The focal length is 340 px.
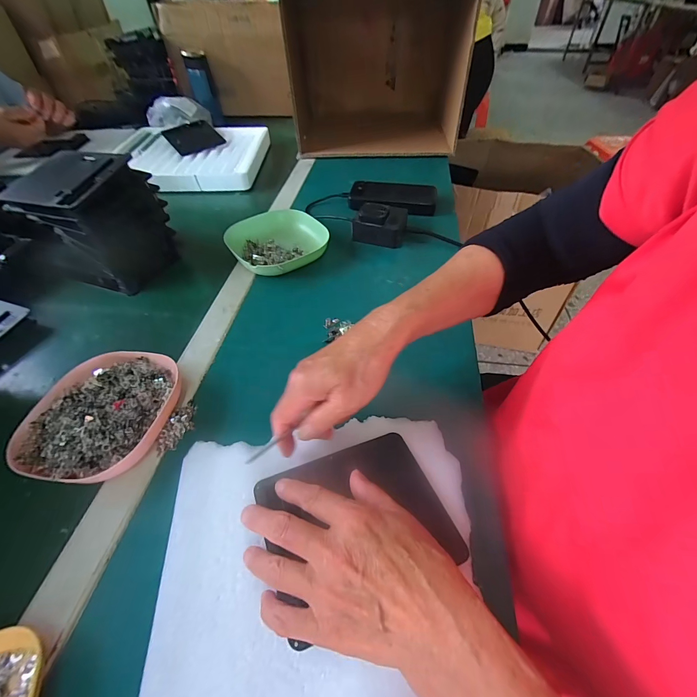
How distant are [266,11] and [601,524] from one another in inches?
45.02

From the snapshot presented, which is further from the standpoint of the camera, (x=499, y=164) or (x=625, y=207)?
(x=499, y=164)

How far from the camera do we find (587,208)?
276 mm

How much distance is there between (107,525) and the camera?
27.4cm

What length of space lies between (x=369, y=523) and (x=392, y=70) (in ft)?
3.494

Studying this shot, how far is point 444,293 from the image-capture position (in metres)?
0.278

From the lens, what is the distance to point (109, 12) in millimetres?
1792

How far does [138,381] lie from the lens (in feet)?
1.136

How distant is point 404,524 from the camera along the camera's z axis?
0.711ft

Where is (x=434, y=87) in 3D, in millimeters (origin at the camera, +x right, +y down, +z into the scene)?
(220, -662, 854)

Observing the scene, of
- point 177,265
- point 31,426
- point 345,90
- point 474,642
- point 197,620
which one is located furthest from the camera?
point 345,90

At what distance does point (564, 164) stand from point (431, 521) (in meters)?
1.366

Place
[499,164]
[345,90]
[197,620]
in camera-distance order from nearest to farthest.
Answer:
[197,620], [345,90], [499,164]

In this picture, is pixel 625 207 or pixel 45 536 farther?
pixel 45 536

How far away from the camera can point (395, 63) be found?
848mm

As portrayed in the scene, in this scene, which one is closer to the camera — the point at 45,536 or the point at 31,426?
the point at 45,536

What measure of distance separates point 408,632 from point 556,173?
56.45 inches

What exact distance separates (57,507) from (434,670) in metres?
0.320

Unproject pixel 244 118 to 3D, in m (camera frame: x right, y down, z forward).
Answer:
(-0.322, -0.709, 1.036)

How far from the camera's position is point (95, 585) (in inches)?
9.74

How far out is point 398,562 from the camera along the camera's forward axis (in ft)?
0.646

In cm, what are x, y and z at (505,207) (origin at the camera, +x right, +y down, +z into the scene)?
(43.5, -39.1, 93.1)

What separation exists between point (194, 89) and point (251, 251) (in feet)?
2.344
